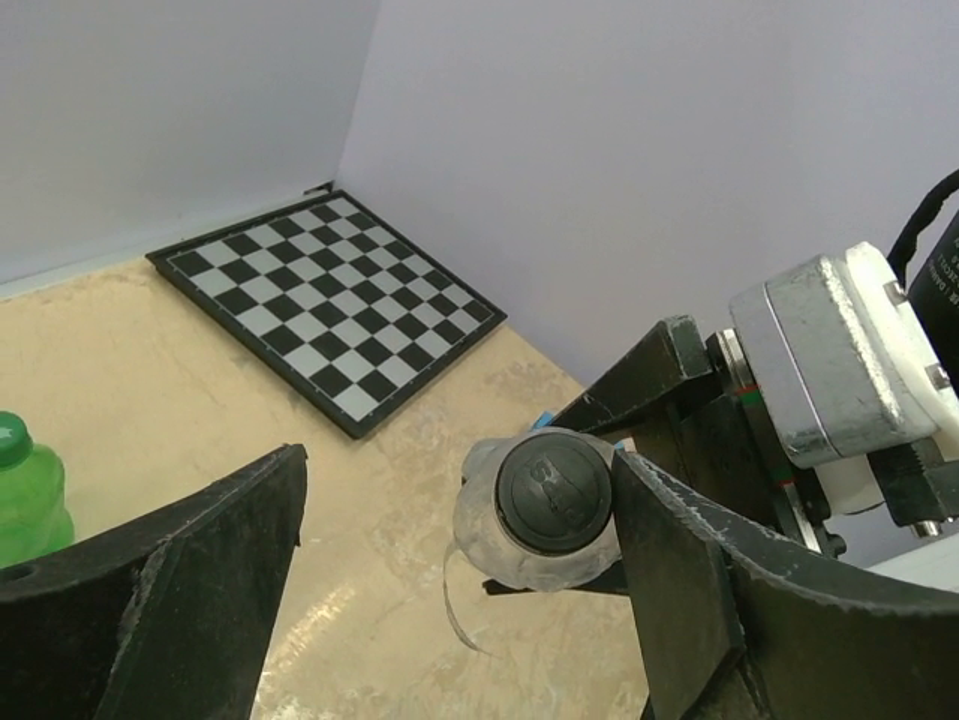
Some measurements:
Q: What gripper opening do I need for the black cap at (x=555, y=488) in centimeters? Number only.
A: 2.8
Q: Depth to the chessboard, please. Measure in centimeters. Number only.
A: 69.4
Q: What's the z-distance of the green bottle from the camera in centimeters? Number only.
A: 35.2
